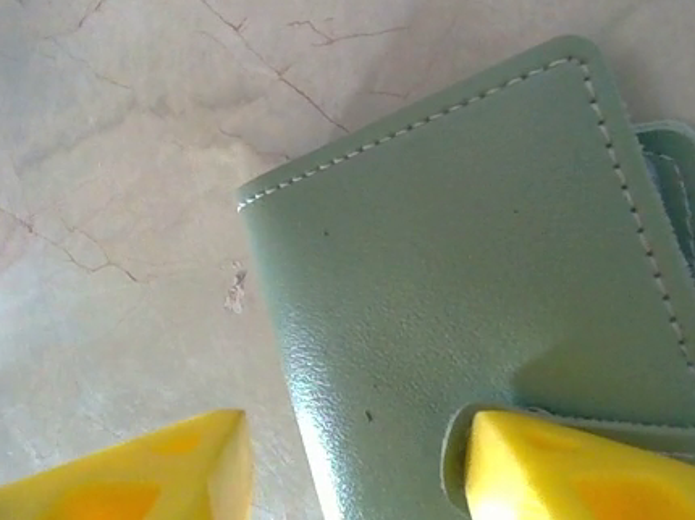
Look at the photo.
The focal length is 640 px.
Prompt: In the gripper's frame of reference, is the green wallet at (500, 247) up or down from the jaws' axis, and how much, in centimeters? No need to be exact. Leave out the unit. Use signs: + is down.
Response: -3

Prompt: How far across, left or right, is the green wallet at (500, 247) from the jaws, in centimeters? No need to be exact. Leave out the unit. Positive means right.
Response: 2

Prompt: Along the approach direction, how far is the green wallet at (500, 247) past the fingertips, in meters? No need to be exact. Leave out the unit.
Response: 0.01

